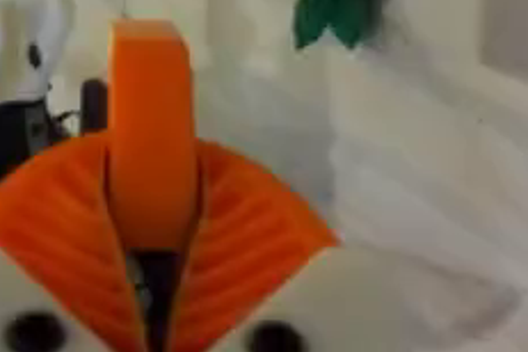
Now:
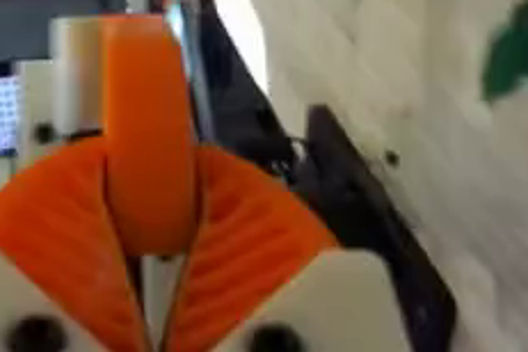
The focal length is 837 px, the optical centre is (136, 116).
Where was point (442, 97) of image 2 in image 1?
[231, 58]
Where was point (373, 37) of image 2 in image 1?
[147, 12]
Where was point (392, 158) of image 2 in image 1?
hidden
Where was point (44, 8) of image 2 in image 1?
out of view
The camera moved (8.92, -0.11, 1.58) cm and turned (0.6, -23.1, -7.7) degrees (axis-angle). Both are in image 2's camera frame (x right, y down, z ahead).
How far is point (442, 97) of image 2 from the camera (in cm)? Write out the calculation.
In image 1: (231, 58)
Lens distortion: small
With the camera's turn undone = (231, 58) rotated by (-0.6, 23.1, 7.7) degrees = (618, 99)
Disparity in x = 618 − 442 = 176 px
Pixels from centre = 618 − 136 = 482 px
Depth = (focal length × move right − pixels from centre × move ahead) ÷ disparity = (837 × 8.92 − 482 × 1.58) ÷ 176 = (7466.04 − 761.56) ÷ 176 = 6704.48 ÷ 176 = 38.1 cm
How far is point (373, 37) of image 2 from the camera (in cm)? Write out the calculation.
In image 1: (147, 12)
Lens distortion: small
With the camera's turn undone = (147, 12) rotated by (-0.6, 23.1, 7.7) degrees = (520, 38)
Disparity in x = 520 − 373 = 147 px
Pixels from centre = 520 − 136 = 384 px
Depth = (focal length × move right − pixels from centre × move ahead) ÷ disparity = (837 × 8.92 − 384 × 1.58) ÷ 147 = (7466.04 − 606.72) ÷ 147 = 6859.32 ÷ 147 = 46.7 cm
